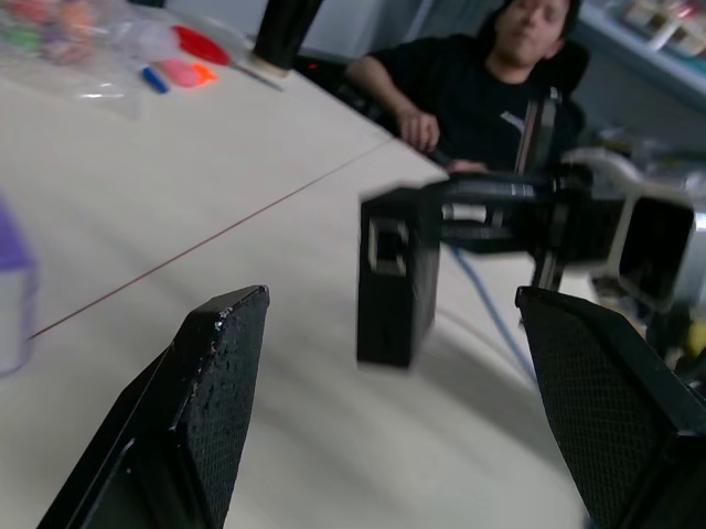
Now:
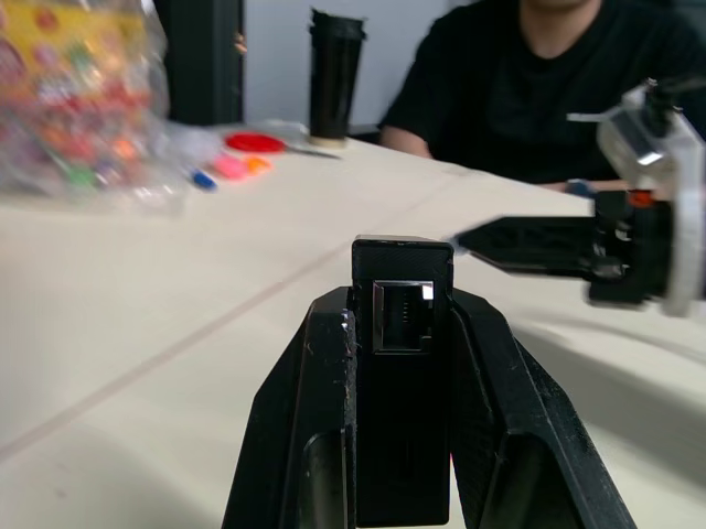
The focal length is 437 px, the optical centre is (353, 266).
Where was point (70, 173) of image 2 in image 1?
[11, 31]
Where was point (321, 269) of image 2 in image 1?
[275, 213]
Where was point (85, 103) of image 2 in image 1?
out of view
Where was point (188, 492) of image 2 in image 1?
hidden
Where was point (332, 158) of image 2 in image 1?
[273, 87]
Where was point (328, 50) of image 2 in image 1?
out of view
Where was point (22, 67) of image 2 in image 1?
out of view
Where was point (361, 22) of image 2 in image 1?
out of view
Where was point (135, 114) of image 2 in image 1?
out of view
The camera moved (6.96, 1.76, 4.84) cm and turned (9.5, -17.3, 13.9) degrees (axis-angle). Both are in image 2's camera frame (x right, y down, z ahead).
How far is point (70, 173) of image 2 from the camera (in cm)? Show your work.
Same point in image 1: (11, 31)
Lens distortion: small
Without the rotation = (11, 31) rotated by (-9.5, 17.3, -13.9) degrees = (171, 201)
Disparity in x = 171 - 70 = 101 px
Pixels from centre = 171 - 353 = -182 px
Depth = (focal length * move right - pixels from centre * move ahead) / disparity = (437 * 6.96 - (-182) * 4.84) / 101 = (3041.52 - (-880.88)) / 101 = 3922.4 / 101 = 38.8 cm
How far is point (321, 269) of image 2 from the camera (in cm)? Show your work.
Same point in image 1: (275, 213)
Lens distortion: small
Without the rotation = (275, 213) rotated by (-9.5, 17.3, -13.9) degrees = (406, 290)
Disparity in x = 406 - 321 = 85 px
Pixels from centre = 406 - 353 = 53 px
Depth = (focal length * move right - pixels from centre * move ahead) / disparity = (437 * 6.96 - 53 * 4.84) / 85 = (3041.52 - 256.52) / 85 = 2785 / 85 = 32.8 cm
